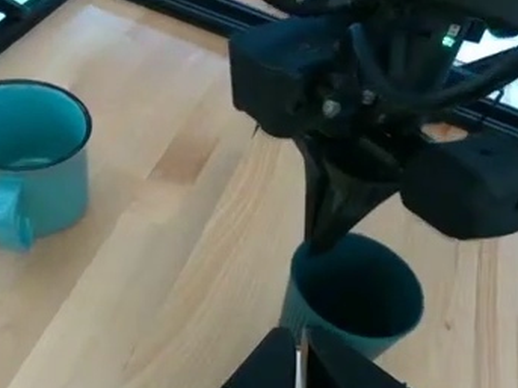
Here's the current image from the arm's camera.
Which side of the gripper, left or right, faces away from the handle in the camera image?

Right.

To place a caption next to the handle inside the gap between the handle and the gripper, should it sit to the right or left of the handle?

Right.

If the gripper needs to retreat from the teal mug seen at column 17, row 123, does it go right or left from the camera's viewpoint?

Right.

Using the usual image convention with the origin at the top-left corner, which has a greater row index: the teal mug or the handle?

The handle.

